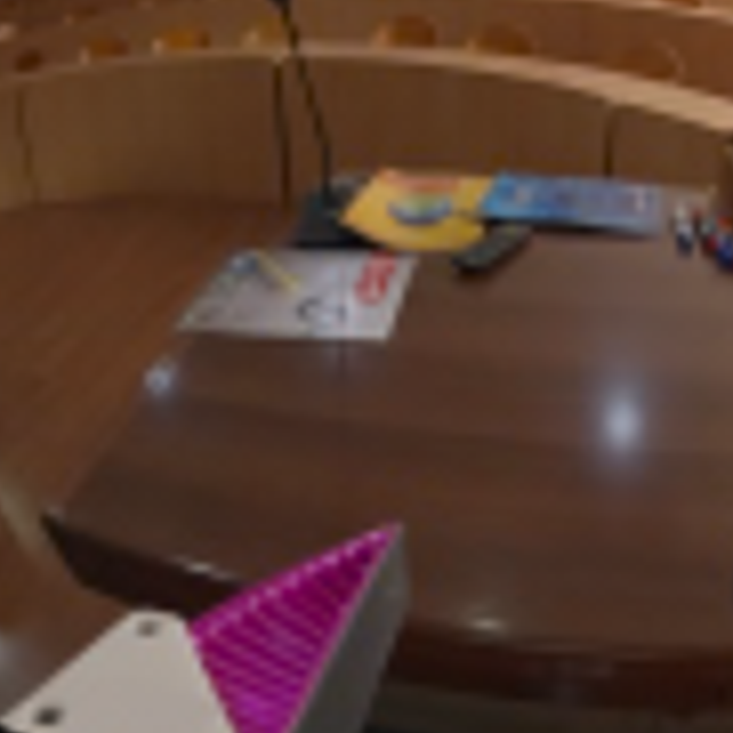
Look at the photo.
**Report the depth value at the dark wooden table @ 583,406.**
68 centimetres.

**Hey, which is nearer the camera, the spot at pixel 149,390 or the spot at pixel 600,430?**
The spot at pixel 600,430.

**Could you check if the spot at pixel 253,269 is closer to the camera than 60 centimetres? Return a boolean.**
False

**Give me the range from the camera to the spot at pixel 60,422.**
220 centimetres.

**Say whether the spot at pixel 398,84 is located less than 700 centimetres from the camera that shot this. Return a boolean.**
True

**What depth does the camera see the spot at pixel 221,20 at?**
417 centimetres.

